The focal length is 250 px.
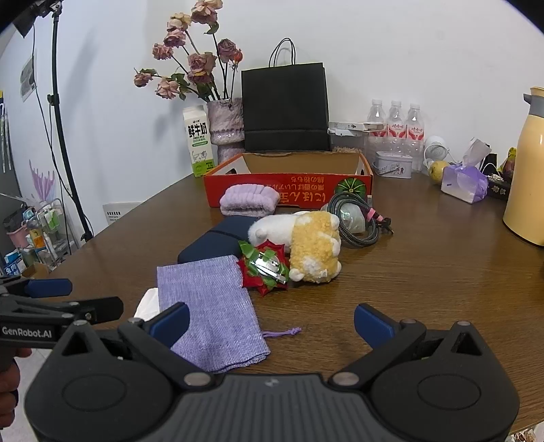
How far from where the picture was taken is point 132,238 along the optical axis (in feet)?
1.425

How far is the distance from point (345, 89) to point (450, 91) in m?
0.360

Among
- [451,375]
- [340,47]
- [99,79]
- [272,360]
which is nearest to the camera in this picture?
[451,375]

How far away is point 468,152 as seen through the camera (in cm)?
44.1

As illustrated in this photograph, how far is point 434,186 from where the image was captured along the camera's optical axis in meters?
0.575

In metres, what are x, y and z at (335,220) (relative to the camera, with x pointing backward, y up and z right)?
(-0.304, 0.030, 0.076)

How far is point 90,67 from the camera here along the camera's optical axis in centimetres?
78.7

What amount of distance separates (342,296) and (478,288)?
7.48 inches

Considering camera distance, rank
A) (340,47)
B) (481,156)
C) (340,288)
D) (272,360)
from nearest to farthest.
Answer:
(272,360)
(340,288)
(481,156)
(340,47)

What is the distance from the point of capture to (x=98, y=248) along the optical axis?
0.412 meters

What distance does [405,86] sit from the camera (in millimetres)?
597

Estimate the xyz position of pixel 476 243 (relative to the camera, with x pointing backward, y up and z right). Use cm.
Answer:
(-32.7, 0.3, 34.6)

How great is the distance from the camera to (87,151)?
105.3 centimetres

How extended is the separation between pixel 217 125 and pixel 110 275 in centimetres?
57.2

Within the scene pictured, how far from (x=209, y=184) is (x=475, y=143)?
62.2 cm

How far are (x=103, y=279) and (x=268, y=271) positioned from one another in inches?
10.31

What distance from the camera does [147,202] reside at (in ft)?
2.017

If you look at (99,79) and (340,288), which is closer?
(340,288)

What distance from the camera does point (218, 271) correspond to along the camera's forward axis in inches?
11.36

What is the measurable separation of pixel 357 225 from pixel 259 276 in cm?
17.2

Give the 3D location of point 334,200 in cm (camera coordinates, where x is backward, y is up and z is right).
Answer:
(-36.0, 6.6, 9.0)

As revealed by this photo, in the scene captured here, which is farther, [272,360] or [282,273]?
[282,273]

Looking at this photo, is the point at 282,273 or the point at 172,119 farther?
the point at 172,119
